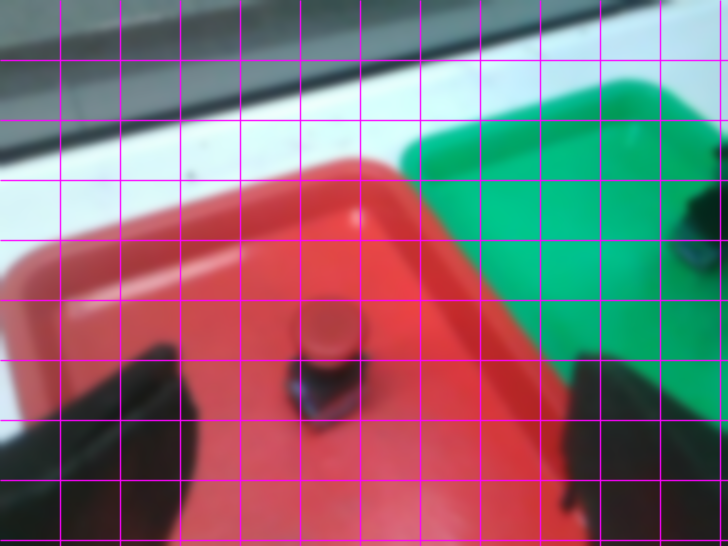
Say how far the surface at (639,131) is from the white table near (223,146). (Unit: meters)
about 0.348 m
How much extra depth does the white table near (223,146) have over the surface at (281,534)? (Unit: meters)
about 0.181 m
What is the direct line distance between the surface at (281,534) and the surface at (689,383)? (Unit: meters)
about 0.258 m
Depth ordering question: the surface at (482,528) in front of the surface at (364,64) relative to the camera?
yep
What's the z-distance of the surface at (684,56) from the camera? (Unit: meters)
about 0.657 m
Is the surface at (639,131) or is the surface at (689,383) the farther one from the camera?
the surface at (639,131)
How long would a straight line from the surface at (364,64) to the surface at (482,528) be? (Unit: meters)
about 0.401 m
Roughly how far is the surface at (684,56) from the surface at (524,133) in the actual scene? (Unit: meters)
about 0.248 m
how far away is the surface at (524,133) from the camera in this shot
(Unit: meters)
about 0.533 m
